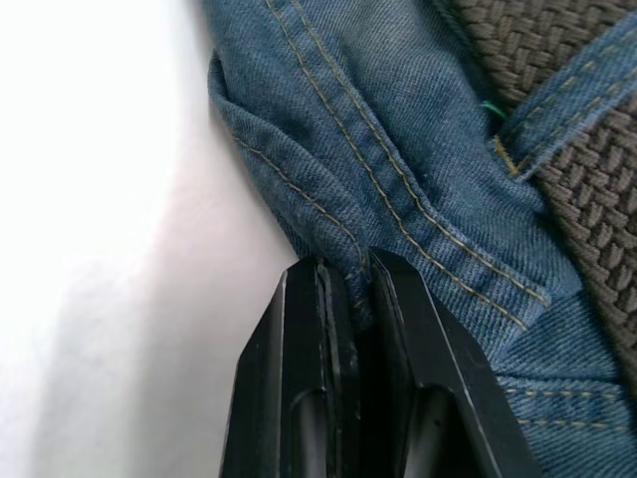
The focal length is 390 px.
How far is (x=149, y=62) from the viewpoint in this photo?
0.123 meters

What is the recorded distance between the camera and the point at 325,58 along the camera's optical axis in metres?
0.106

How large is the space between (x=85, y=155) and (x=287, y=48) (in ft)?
0.219

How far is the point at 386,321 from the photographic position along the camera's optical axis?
0.067 m

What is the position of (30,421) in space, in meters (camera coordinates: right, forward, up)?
(-0.066, 0.090, -0.043)

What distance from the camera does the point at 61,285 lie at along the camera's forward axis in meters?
0.101

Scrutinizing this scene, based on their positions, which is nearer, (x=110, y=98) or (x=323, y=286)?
(x=323, y=286)

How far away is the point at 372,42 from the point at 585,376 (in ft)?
0.317

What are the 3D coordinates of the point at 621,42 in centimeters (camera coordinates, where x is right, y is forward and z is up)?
(6.4, 8.1, 4.1)

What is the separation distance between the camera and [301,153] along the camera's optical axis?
9.2 cm

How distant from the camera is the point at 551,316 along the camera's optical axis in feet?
0.290

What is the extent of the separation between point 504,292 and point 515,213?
2.0 cm

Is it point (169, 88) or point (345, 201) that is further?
point (169, 88)

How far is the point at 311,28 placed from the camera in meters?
0.109

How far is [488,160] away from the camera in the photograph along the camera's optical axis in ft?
0.307

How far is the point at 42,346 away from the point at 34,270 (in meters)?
0.021

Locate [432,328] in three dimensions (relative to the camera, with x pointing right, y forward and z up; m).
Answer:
(0.019, 0.064, -0.015)

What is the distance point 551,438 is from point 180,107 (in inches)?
5.02

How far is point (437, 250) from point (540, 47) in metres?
0.055

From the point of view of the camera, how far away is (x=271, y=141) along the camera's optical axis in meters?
0.097
